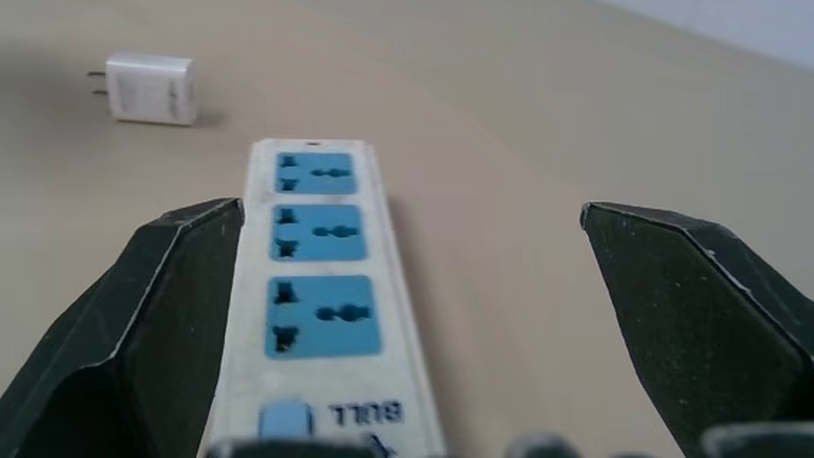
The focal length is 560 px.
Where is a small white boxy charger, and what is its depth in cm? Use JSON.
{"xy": [148, 87], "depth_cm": 32.6}
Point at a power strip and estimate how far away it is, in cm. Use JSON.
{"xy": [323, 354], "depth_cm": 16.9}
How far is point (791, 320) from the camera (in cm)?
6.1
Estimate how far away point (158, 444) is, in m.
0.063
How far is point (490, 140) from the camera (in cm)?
37.6
